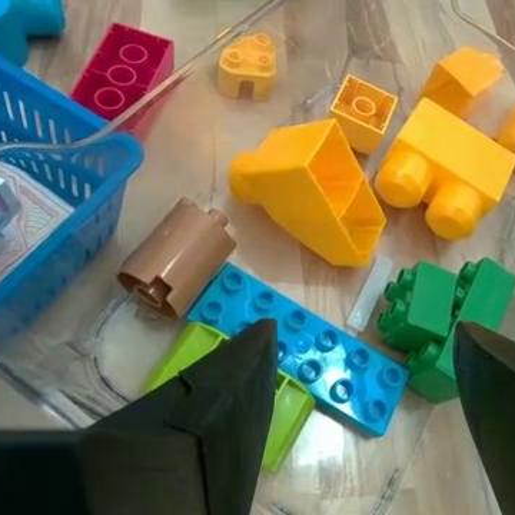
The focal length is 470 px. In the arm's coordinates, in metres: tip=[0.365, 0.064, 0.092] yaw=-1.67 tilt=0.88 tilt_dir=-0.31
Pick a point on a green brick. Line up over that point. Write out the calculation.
Green brick: at (438, 315)
Where the gripper would land: (296, 408)
Gap right in the image ≈ 0.058 m
Gap up in the image ≈ 0.040 m
Image right, in the arm's axes = (cos(yaw), sin(yaw)) = (cos(-1.67), sin(-1.67)) = (-0.099, -0.995)
Image up, in the arm's axes = (-sin(yaw), cos(yaw)) = (0.995, -0.099)
Move = gap right * image right + gap up * image up = 0.058 * (-0.099, -0.995) + 0.040 * (0.995, -0.099) = (0.034, -0.062) m
Target = tip + move = (0.365, 0.064) + (0.034, -0.062) = (0.399, 0.002) m
Distance to move = sqrt(0.034^2 + (-0.062)^2) = 0.071 m
Lined up to begin with (within 0.02 m)? 0.071 >= 0.02, so no
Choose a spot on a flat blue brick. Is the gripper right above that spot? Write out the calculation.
Flat blue brick: at (296, 351)
Where the gripper would land: (296, 408)
Gap right in the image ≈ 0.001 m
Gap up in the image ≈ 0.025 m
Image right, in the arm's axes = (cos(yaw), sin(yaw)) = (cos(-1.67), sin(-1.67)) = (-0.099, -0.995)
Image up, in the arm's axes = (-sin(yaw), cos(yaw)) = (0.995, -0.099)
Move = gap right * image right + gap up * image up = 0.001 * (-0.099, -0.995) + 0.025 * (0.995, -0.099) = (0.025, -0.003) m
Target = tip + move = (0.365, 0.064) + (0.025, -0.003) = (0.390, 0.061) m
Distance to move = sqrt(0.025^2 + (-0.003)^2) = 0.025 m
Lined up (within 0.02 m)? 0.025 >= 0.02, so no
